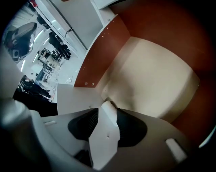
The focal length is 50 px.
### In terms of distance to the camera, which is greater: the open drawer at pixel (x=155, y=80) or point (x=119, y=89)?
point (x=119, y=89)

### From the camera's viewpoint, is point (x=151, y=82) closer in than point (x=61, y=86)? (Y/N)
Y

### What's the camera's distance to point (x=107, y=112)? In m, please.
0.165 m

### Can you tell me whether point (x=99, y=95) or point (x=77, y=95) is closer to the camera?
point (x=77, y=95)

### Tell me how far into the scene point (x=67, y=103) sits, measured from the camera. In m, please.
0.118 m

